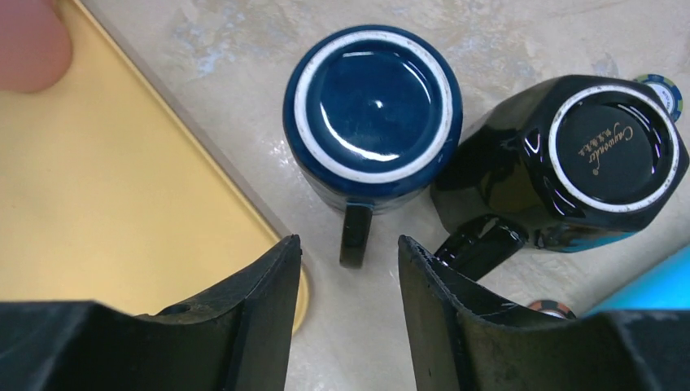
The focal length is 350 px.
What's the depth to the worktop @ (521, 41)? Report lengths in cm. around 24.7 centimetres
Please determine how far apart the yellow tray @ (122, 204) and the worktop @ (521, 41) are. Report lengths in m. around 0.298 metres
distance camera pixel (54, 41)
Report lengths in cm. around 22.8 centimetres
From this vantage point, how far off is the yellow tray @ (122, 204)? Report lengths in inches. around 9.3 inches
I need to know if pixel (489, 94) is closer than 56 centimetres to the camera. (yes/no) yes
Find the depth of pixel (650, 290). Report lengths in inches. around 8.0 inches
